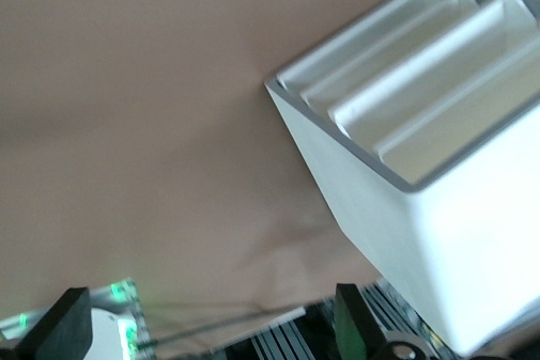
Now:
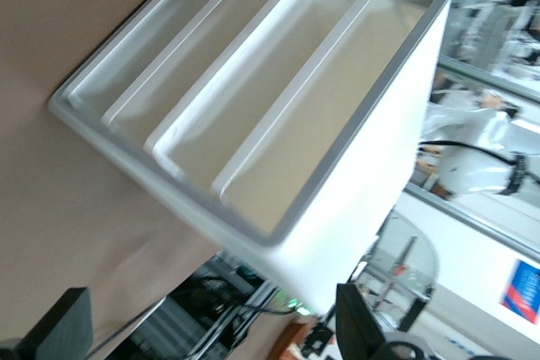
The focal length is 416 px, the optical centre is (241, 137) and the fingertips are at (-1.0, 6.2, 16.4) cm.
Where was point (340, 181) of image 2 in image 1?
[490, 167]
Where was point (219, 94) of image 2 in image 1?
[395, 89]
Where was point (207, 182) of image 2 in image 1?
[370, 143]
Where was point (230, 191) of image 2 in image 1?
[387, 157]
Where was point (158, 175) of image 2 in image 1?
[331, 137]
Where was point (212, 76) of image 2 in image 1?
[392, 72]
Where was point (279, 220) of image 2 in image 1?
[422, 176]
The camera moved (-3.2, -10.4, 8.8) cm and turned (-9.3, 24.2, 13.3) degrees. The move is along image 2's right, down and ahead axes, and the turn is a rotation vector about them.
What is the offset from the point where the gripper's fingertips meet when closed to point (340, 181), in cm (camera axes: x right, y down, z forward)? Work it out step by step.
In image 1: (490, 167)
Lens distortion: small
Corrected for the turn = (490, 167) rotated by (9.3, -24.2, -13.3) degrees = (285, 68)
Shift in y = 68 - 181 = -113 px
Pixels from centre = 68 - 137 = -69 px
Depth = (focal length · move down - pixels from centre · move ahead) / shift = (416 · (-10.4) - (-69) · 8.8) / (-113) = (-4326.4 - (-607.2)) / (-113) = -3719.2 / (-113) = 32.9 cm
Right of the camera = (x - centre x) · depth / focal length = (340 - 241) · 32.9 / 416 = 7.8 cm
Down from the camera = (y - centre y) · depth / focal length = (181 - 137) · 32.9 / 416 = 3.5 cm
Offset = (right, down, depth) - fingertips = (7.8, 3.5, 32.9) - (-1.0, 6.2, 16.4) = (8.8, -2.7, 16.5) cm
Between the fingers? no
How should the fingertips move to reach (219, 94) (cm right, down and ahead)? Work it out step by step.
In image 1: (395, 89)
Lens distortion: small
Corrected for the turn = (395, 89) rotated by (9.3, -24.2, -13.3) degrees = (193, 9)
Shift in y = 9 - 94 = -85 px
Pixels from centre = 9 - 137 = -128 px
Depth = (focal length · move down - pixels from centre · move ahead) / shift = (416 · (-10.4) - (-128) · 8.8) / (-85) = (-4326.4 - (-1126.4)) / (-85) = -3200 / (-85) = 37.6 cm
Right of the camera = (x - centre x) · depth / focal length = (219 - 241) · 37.6 / 416 = -2.0 cm
Down from the camera = (y - centre y) · depth / focal length = (94 - 137) · 37.6 / 416 = -3.9 cm
Offset = (right, down, depth) - fingertips = (-2.0, -3.9, 37.6) - (-1.0, 6.2, 16.4) = (-1.0, -10.1, 21.2) cm
Between the fingers? no
